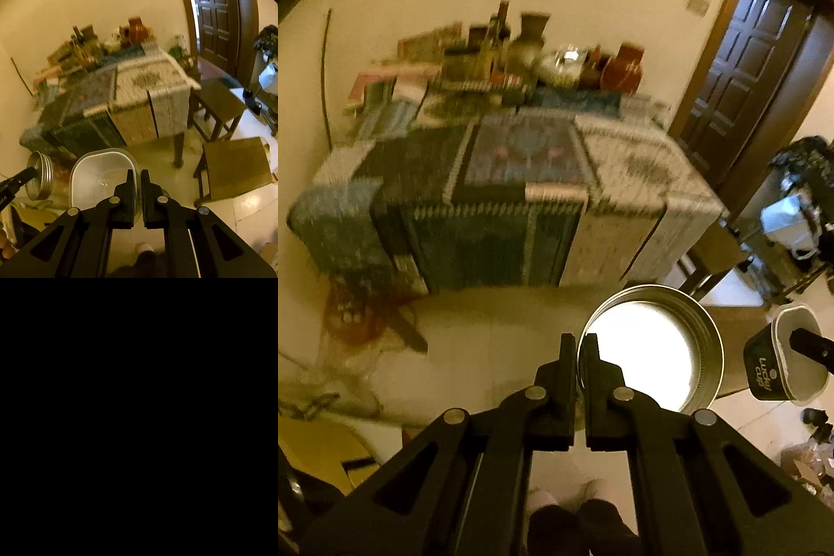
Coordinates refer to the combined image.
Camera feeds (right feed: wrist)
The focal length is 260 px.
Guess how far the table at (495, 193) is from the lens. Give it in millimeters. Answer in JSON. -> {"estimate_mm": 320}
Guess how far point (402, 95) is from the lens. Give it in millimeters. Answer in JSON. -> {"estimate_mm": 397}
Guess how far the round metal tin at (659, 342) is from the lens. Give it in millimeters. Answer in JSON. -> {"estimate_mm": 159}
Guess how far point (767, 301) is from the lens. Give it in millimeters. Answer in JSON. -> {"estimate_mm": 1169}
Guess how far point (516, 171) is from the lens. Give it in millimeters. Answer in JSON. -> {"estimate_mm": 350}
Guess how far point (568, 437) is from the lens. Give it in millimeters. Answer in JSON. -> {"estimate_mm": 69}
